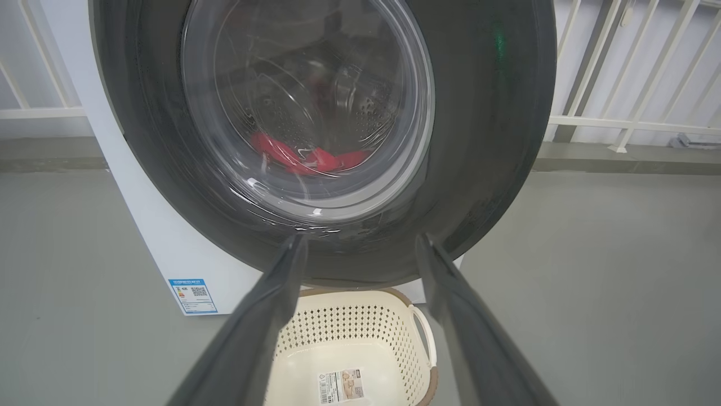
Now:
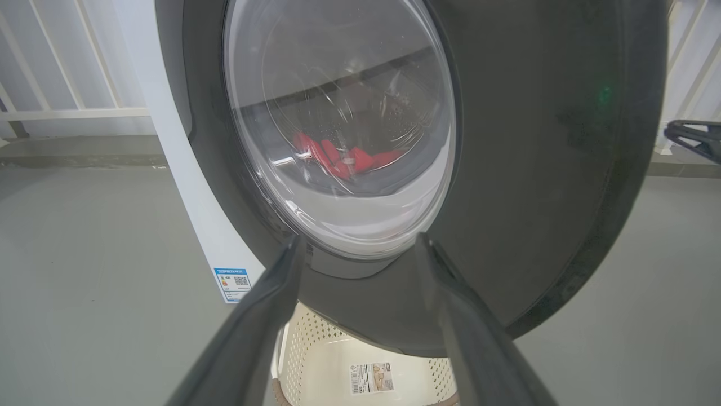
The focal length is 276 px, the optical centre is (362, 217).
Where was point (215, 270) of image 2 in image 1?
[170, 282]
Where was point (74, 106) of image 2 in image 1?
[17, 105]
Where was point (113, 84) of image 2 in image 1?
[60, 82]
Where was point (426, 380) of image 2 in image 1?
[397, 384]
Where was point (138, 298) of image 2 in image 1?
[87, 314]
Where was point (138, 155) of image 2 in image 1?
[90, 158]
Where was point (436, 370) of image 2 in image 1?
[406, 374]
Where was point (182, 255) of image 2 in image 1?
[137, 265]
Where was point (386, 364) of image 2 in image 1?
[356, 371]
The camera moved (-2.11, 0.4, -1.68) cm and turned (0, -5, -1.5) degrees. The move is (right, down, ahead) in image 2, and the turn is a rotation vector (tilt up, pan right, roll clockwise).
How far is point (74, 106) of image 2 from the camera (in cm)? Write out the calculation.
In image 1: (17, 105)
Lens distortion: too large to triangulate
Depth ≈ 125.4 cm
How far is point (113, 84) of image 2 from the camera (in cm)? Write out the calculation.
In image 1: (60, 82)
Lens distortion: too large to triangulate
Depth ≈ 119.8 cm
